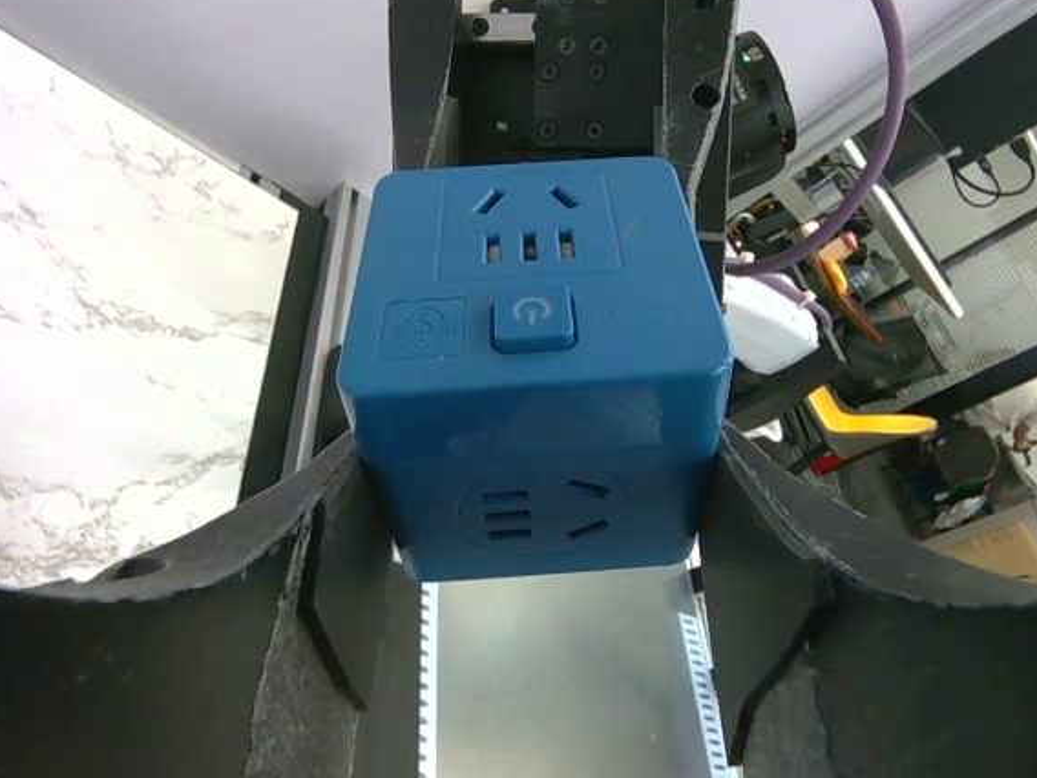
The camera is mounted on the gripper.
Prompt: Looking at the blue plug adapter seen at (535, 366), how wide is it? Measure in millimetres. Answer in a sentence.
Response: Measured across, the blue plug adapter seen at (535, 366) comes to 57 mm.

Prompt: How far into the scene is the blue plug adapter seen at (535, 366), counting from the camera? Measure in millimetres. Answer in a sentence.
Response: The depth at the blue plug adapter seen at (535, 366) is 104 mm.

